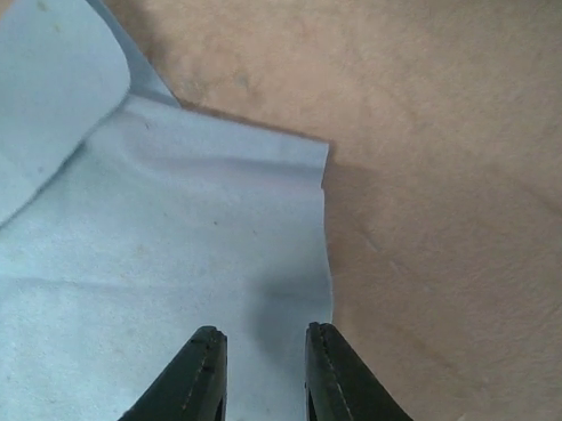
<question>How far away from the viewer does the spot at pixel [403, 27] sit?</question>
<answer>I'd say 4.1 in.</answer>
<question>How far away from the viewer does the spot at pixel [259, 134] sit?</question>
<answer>I'd say 4.2 in.</answer>
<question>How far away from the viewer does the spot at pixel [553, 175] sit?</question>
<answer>I'd say 4.1 in.</answer>
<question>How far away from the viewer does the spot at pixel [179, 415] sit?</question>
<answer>I'd say 2.4 in.</answer>
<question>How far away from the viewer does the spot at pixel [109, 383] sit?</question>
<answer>I'd say 4.5 in.</answer>
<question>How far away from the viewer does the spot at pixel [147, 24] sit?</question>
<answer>I'd say 4.3 in.</answer>
